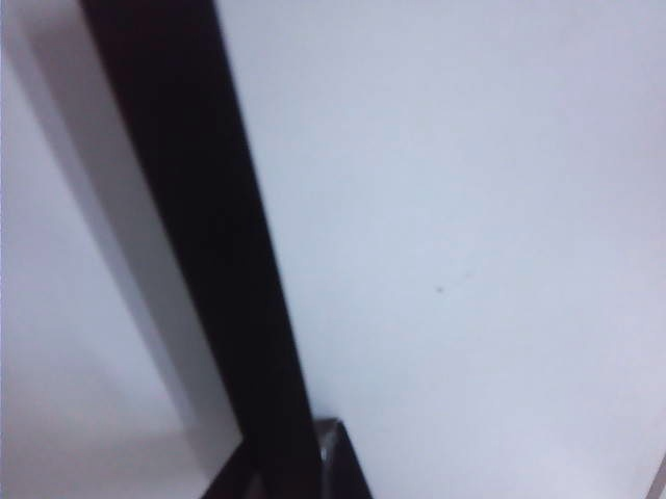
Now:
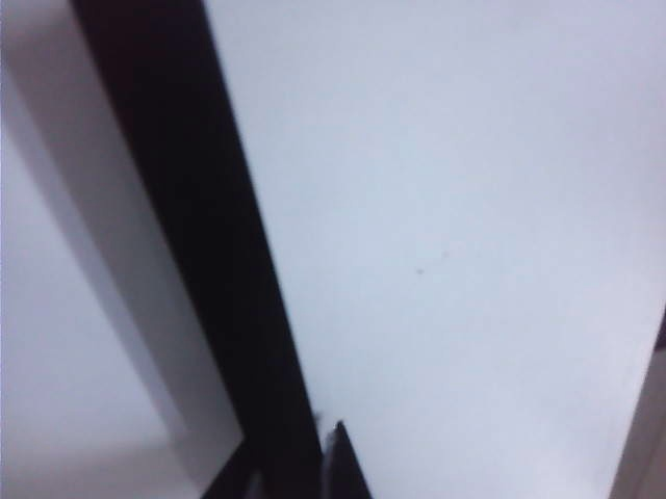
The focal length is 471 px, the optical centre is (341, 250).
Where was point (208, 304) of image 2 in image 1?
moved
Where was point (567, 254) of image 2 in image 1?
out of view
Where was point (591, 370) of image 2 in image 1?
out of view
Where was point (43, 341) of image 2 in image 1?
out of view
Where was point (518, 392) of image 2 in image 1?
out of view
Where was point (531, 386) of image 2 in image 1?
out of view
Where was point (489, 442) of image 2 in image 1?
out of view
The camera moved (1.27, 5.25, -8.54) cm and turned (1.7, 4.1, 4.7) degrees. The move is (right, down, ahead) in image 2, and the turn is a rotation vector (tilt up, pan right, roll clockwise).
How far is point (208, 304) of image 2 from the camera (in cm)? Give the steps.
Match in image 1: it moved, so can't triangulate
Depth by eye ≈ 8.9 cm
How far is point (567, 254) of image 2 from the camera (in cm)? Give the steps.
Match in image 1: out of view, so can't triangulate
Depth by eye ≈ 10.7 cm
